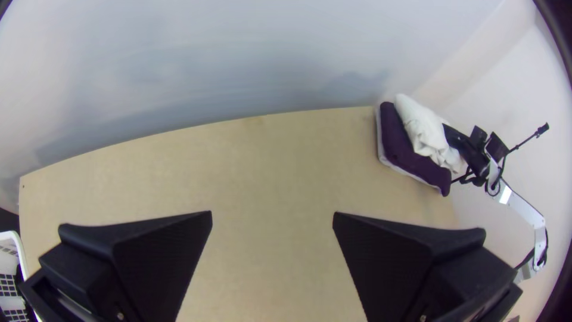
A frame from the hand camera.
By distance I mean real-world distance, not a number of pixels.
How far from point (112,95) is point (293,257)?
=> roughly 0.488 meters
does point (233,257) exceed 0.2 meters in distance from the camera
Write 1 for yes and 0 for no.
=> 1
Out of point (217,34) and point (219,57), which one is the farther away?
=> Point (219,57) is more distant.
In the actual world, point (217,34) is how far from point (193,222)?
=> About 0.362 meters apart.
